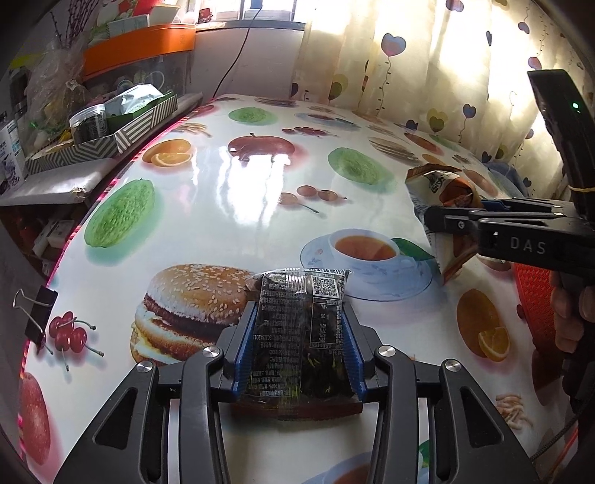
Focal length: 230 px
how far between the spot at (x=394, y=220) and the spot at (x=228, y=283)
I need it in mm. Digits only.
160
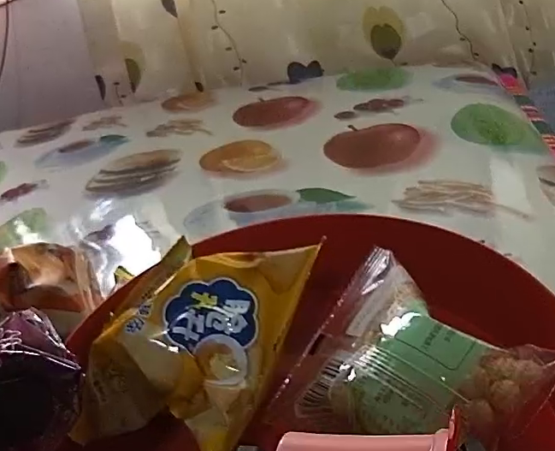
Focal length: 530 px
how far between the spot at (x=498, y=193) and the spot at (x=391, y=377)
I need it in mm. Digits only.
225
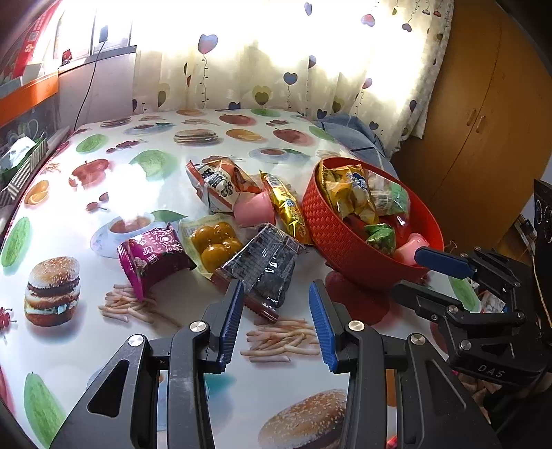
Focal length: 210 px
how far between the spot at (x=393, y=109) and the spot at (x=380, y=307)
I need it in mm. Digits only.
922
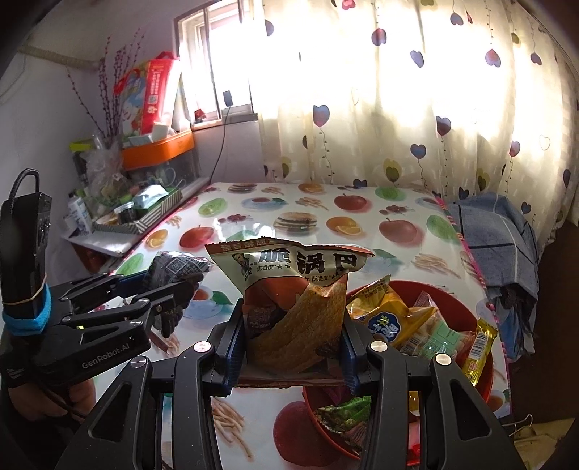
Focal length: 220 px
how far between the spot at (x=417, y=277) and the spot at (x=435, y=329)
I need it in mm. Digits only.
152
